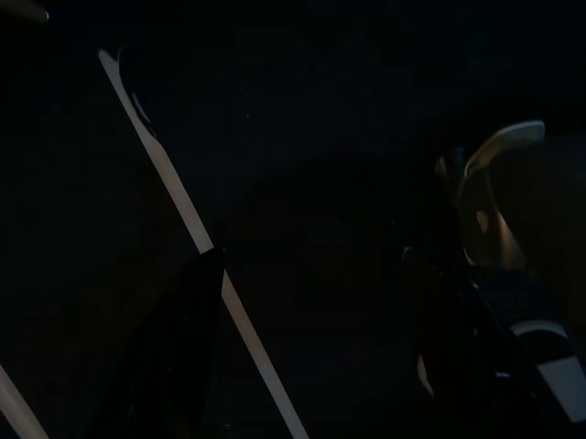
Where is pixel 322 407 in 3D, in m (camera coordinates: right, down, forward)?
(0.030, 0.216, 0.425)

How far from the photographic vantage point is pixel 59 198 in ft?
1.24

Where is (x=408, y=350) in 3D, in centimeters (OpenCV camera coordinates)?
(12.2, 14.3, 40.3)

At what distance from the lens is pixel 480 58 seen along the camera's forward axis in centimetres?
34.1

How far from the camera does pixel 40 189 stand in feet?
1.23

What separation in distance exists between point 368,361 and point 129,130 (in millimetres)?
340

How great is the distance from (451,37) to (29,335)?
559 millimetres

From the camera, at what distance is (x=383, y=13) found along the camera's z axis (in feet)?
1.08

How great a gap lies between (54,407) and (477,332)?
1.841ft

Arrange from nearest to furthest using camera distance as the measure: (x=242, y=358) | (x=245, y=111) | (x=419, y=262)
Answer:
(x=419, y=262), (x=245, y=111), (x=242, y=358)

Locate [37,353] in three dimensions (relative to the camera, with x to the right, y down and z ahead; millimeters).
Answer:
(-311, 162, 445)

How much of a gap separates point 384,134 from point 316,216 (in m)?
0.10

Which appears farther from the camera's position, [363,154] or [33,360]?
[33,360]

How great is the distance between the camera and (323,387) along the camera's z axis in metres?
0.42

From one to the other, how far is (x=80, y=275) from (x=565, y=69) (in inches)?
20.64

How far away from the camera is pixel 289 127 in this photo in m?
0.34

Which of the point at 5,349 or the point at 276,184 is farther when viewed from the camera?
the point at 5,349

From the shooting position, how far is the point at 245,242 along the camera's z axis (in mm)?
370

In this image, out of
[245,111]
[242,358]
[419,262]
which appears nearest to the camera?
[419,262]

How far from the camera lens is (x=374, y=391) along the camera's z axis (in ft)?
1.37

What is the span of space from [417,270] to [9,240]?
45.7 cm

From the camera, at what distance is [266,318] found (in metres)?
0.40

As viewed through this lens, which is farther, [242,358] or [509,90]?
[242,358]
